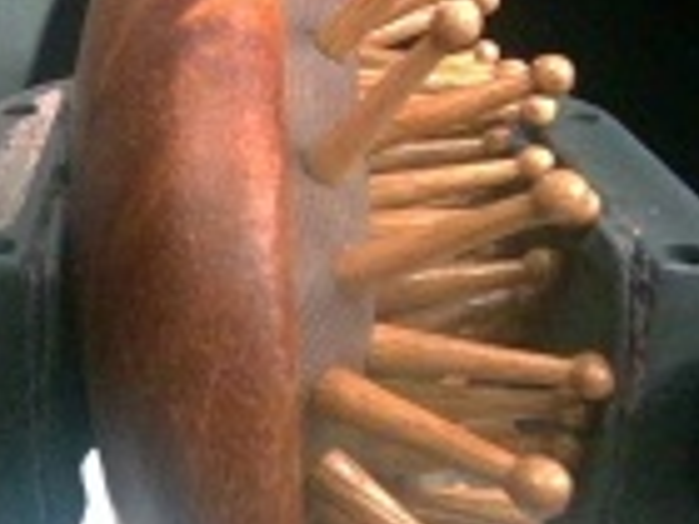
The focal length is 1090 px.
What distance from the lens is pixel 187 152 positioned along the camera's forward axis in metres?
0.071

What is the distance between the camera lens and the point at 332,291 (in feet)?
0.287

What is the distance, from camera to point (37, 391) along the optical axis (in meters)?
0.078

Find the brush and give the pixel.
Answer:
(207,286)

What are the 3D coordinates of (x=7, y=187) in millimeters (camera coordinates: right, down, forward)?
(-28, -6, 85)

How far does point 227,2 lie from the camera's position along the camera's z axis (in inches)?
2.99

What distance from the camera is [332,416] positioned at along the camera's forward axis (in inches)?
3.25

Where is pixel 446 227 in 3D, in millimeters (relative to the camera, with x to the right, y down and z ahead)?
(8, -3, 91)

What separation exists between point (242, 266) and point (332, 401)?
0.017m

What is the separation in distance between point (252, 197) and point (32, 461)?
2.6cm

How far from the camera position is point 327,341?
86mm

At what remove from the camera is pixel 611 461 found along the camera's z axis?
0.281 feet

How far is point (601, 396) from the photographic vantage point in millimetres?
85

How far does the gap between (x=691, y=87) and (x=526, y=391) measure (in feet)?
3.730

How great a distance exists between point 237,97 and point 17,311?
2.2 centimetres
